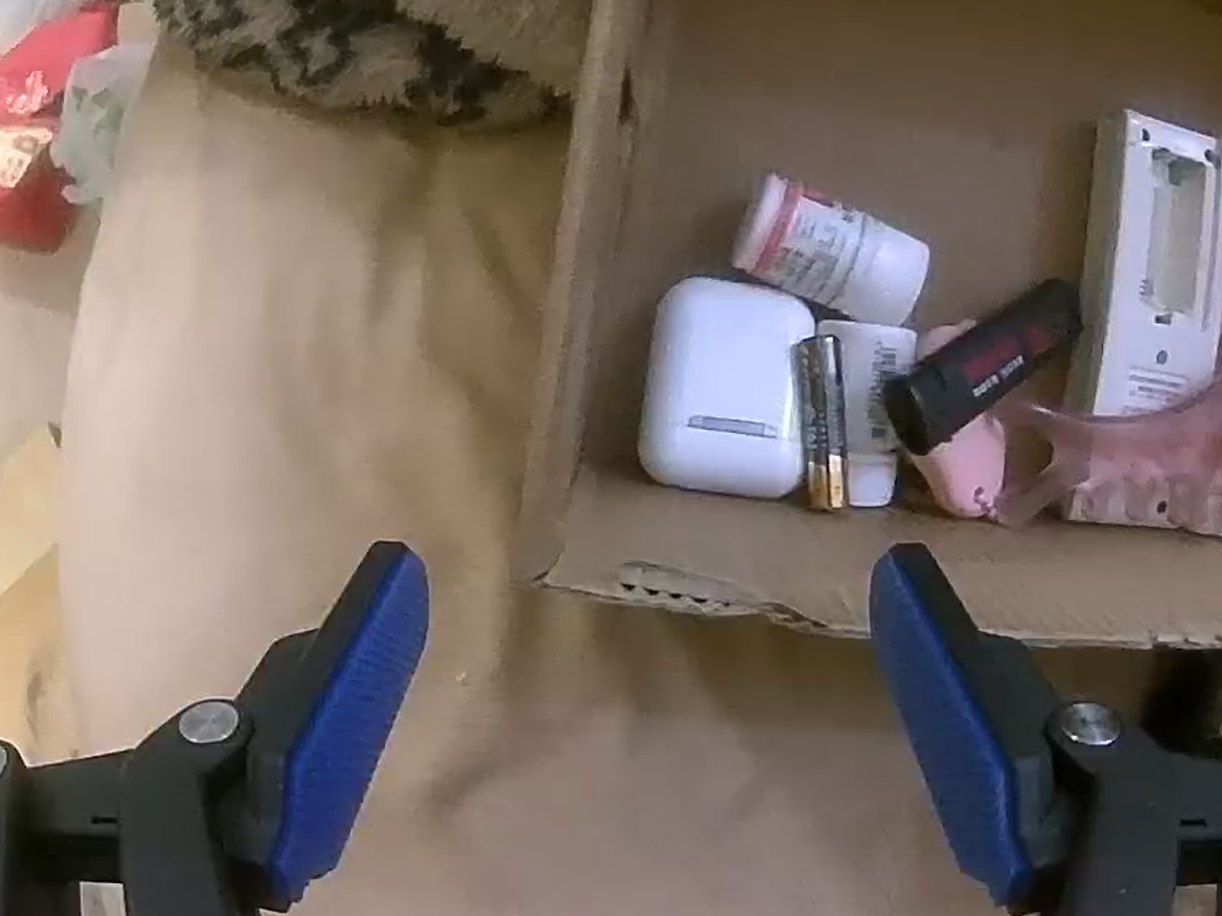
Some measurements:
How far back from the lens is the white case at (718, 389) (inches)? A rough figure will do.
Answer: That's 8 inches.
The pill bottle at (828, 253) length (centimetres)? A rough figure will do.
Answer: Best guess, 5 centimetres.
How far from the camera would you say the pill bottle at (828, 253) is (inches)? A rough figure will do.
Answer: 8 inches.
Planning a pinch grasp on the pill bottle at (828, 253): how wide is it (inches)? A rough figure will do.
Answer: 1 inch
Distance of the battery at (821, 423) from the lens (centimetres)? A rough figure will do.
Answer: It's 20 centimetres away.
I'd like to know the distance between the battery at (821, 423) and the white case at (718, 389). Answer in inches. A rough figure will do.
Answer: Around 1 inch.
